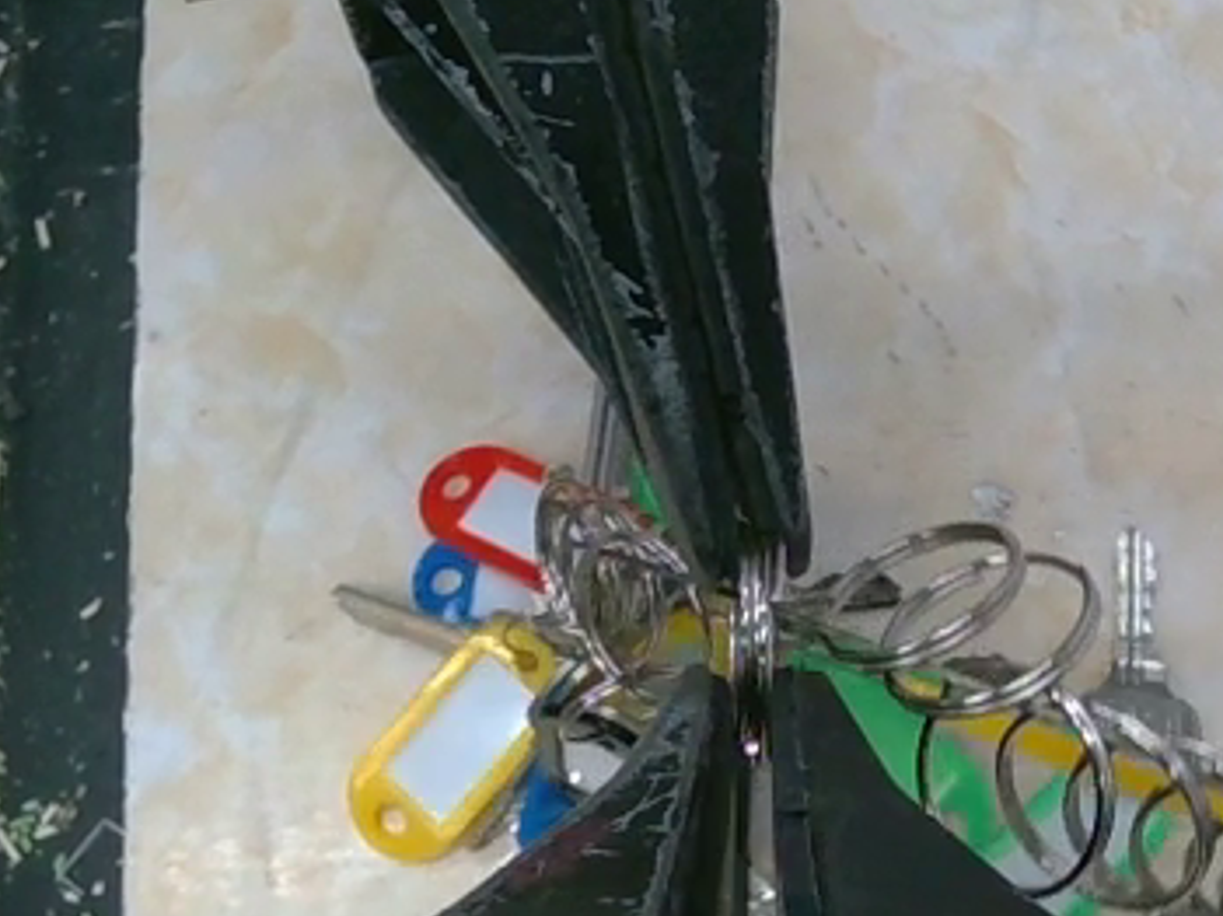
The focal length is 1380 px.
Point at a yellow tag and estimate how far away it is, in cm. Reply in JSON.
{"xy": [445, 763], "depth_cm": 23.2}
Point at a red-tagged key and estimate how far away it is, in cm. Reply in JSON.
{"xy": [476, 494], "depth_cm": 25.7}
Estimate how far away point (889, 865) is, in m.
0.091
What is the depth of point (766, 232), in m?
0.129
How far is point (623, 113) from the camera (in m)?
0.122
